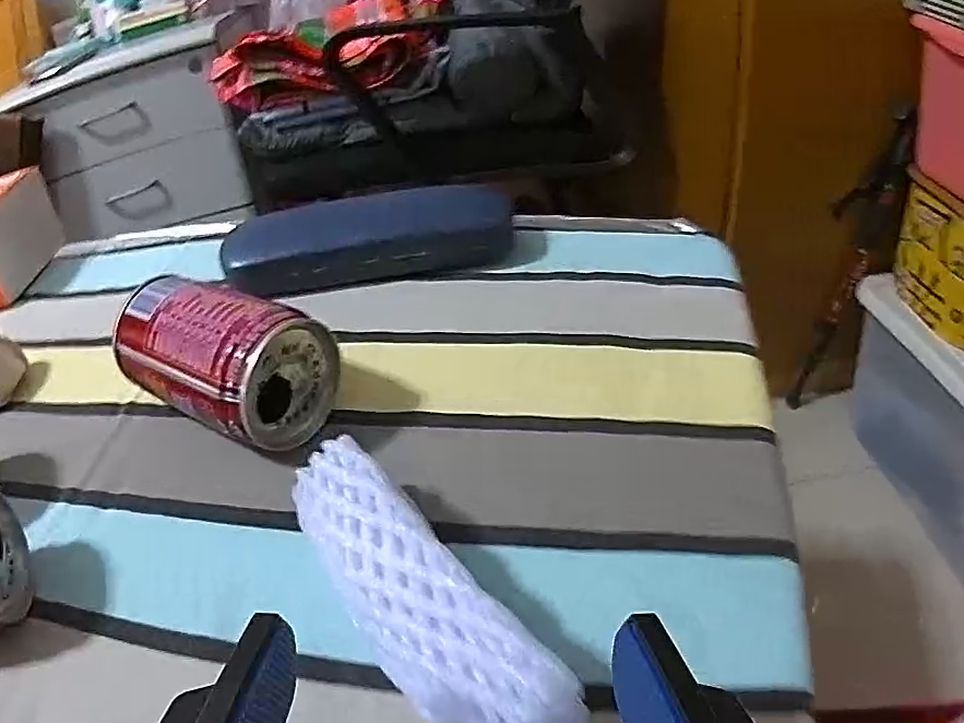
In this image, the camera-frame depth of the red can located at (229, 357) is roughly 21cm.
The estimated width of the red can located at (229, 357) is 5cm.
